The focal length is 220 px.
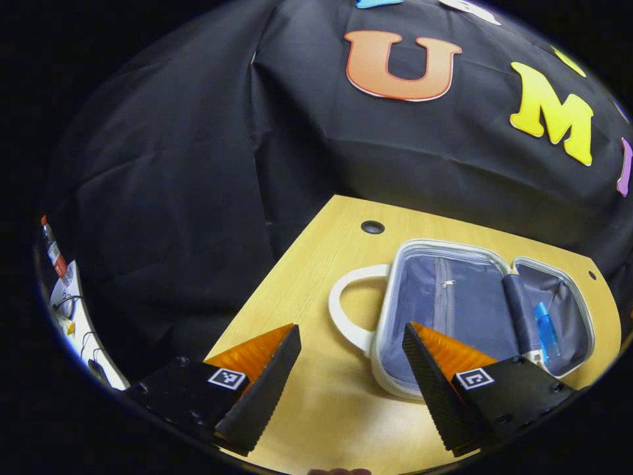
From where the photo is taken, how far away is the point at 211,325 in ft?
2.153

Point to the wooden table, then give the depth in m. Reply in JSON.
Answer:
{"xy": [312, 277], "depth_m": 0.332}

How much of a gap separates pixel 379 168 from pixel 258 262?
0.495 meters

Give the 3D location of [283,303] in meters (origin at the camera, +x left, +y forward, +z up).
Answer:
(0.051, 0.286, -0.107)

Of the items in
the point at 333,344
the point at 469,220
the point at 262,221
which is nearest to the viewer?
the point at 333,344

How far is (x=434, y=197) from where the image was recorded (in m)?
0.481

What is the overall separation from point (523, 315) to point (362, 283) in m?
0.257

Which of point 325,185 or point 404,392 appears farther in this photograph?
point 325,185

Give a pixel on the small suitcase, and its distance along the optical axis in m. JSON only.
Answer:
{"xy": [463, 310], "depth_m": 0.202}

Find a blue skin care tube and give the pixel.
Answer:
(546, 330)

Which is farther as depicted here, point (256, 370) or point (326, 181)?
point (326, 181)

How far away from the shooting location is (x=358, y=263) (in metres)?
0.361

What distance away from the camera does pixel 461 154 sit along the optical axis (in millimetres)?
387

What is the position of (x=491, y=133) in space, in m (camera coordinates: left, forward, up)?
(-0.410, 0.315, 0.302)

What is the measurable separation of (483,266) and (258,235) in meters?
0.592

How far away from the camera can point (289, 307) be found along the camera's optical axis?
282 mm

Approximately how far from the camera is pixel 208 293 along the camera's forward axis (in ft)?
2.043

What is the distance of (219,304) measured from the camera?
659 millimetres

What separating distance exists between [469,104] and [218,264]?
0.862 m

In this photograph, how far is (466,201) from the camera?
0.448 meters
